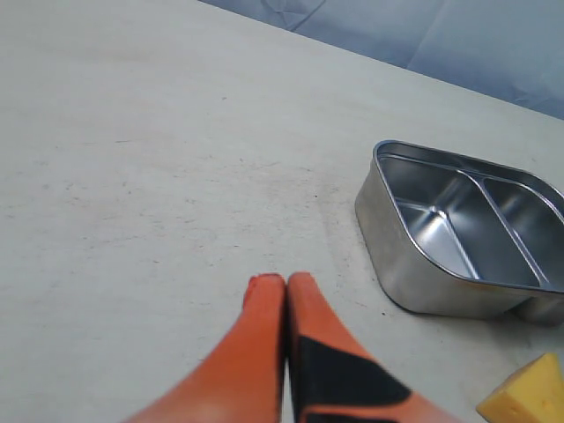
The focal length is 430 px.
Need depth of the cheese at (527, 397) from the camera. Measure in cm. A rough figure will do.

27 centimetres

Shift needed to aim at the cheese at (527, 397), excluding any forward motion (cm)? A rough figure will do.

right: 15 centimetres / down: 14 centimetres

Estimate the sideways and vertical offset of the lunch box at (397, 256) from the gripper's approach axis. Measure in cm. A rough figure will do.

right: 8 centimetres / down: 8 centimetres

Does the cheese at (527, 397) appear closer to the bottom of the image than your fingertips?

yes

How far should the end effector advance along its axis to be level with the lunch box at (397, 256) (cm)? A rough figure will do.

17 centimetres

